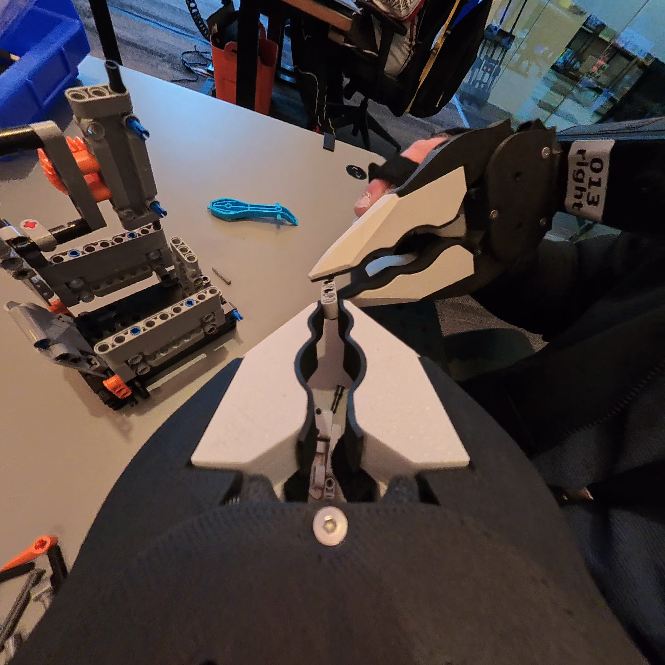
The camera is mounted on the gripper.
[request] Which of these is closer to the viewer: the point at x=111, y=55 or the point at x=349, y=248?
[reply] Between the point at x=111, y=55 and the point at x=349, y=248, the one that comes first in depth is the point at x=349, y=248.
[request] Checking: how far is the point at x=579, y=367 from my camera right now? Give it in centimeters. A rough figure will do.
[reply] The point at x=579, y=367 is at a depth of 24 cm.
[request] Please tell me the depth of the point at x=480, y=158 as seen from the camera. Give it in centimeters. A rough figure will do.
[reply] Looking through the camera, the point at x=480, y=158 is about 15 cm away.
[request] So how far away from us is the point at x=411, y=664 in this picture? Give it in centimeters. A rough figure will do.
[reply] The estimated depth of the point at x=411, y=664 from the camera is 4 cm.
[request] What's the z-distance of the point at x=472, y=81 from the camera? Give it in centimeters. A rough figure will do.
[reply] From the viewpoint of this photo, the point at x=472, y=81 is 317 cm away.
